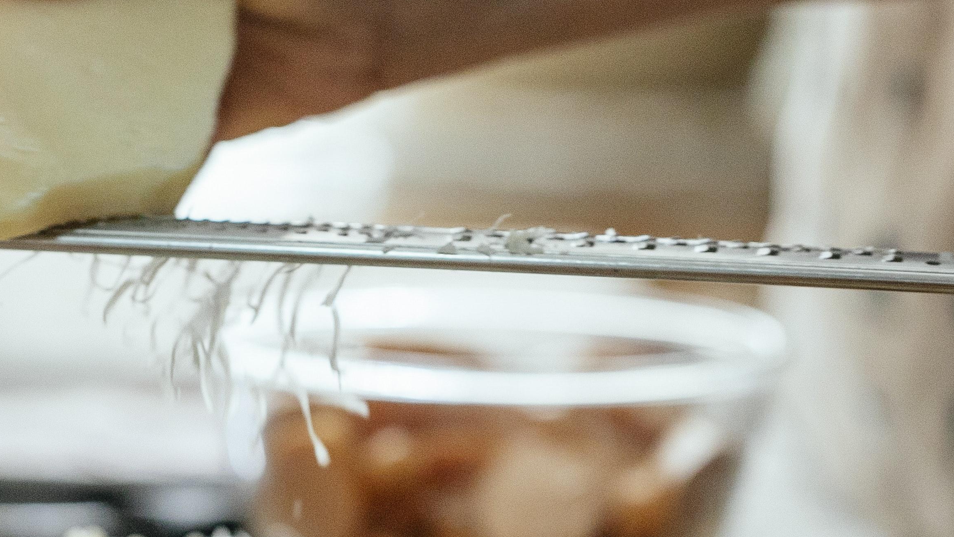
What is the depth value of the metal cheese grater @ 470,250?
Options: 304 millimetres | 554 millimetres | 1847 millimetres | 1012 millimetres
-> 554 millimetres
